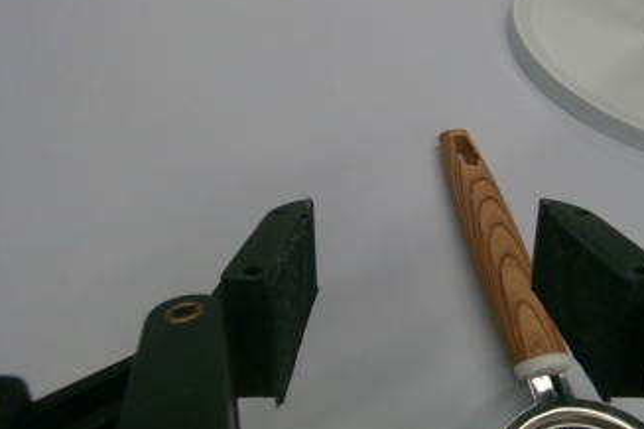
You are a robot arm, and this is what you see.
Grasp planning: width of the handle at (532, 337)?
20 mm.
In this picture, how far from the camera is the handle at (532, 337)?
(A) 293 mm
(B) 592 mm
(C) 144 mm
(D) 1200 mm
C
